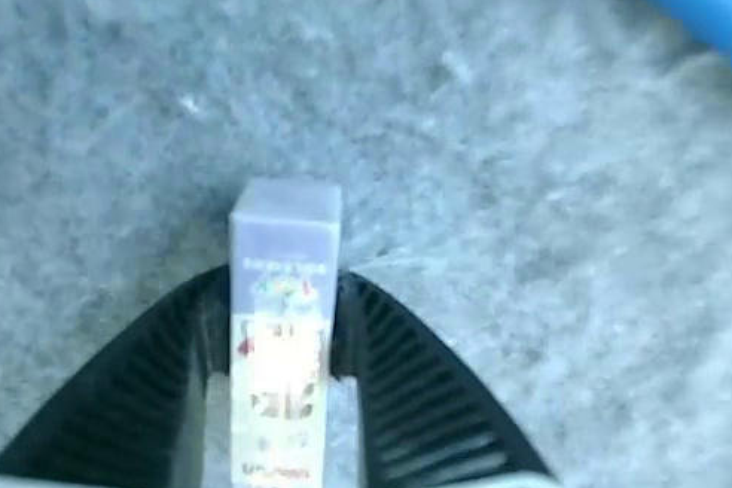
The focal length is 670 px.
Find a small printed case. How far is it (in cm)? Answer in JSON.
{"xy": [287, 229], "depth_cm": 10.4}
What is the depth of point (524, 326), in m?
0.140
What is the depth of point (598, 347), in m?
0.142
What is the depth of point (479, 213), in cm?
13.1
